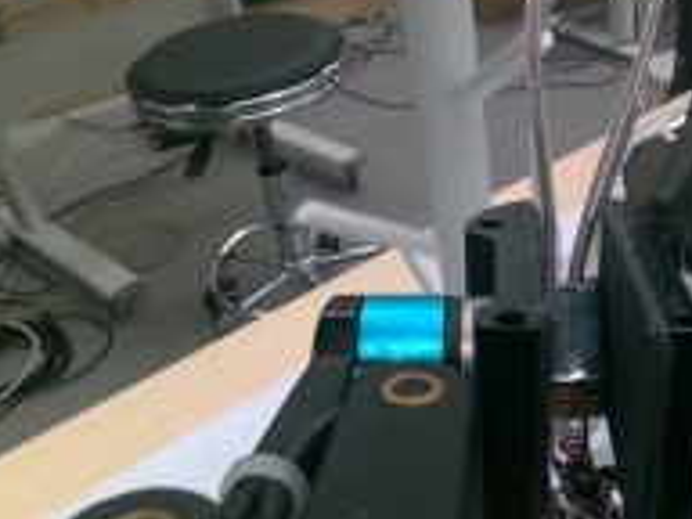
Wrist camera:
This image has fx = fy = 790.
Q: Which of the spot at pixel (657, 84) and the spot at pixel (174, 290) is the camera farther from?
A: The spot at pixel (657, 84) lies farther out.
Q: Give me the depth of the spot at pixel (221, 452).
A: Depth: 1.3 feet.
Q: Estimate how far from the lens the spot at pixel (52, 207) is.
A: Roughly 6.5 feet.
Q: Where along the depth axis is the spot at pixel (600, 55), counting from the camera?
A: I'd estimate 7.2 feet.
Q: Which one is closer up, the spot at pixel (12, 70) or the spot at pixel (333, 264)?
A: The spot at pixel (333, 264) is nearer the lens.
